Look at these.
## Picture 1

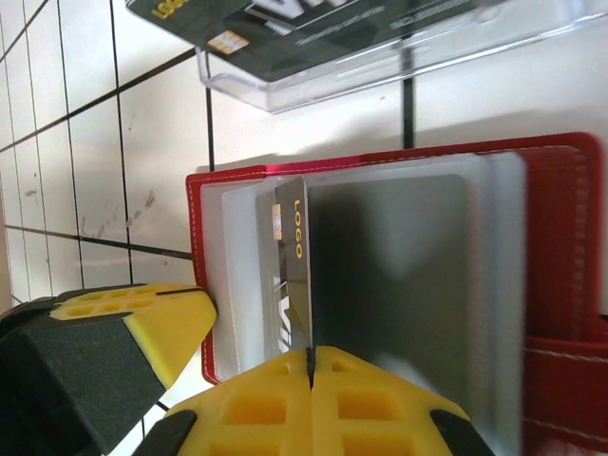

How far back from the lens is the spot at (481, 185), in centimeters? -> About 7.7 cm.
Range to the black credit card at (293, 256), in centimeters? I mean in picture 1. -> That's 10.1 cm.
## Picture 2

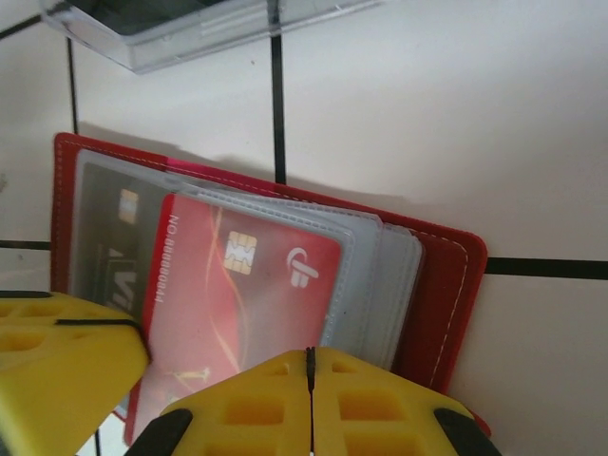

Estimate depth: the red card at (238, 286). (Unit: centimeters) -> 10.4 cm.
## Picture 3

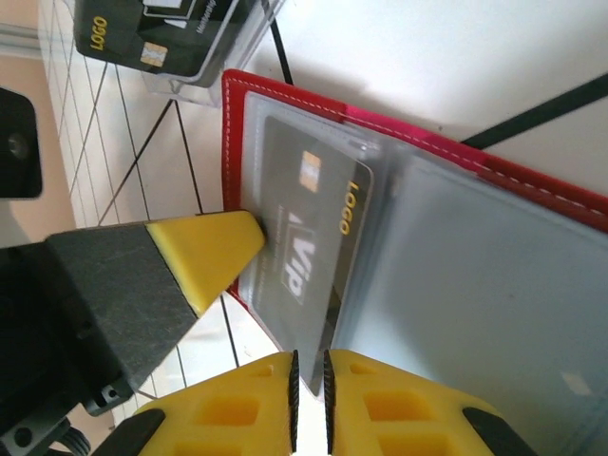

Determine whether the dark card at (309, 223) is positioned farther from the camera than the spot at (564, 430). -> yes
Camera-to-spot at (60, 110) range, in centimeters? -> The depth is 57.7 cm.
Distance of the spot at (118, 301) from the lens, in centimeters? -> Approximately 12.1 cm.
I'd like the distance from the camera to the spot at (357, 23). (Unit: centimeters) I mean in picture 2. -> 9.7 cm, roughly.
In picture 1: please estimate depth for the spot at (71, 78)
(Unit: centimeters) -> Roughly 28.8 cm from the viewpoint.
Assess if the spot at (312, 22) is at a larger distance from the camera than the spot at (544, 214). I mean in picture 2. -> yes
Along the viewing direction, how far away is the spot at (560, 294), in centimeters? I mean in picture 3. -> Roughly 7.5 cm from the viewpoint.
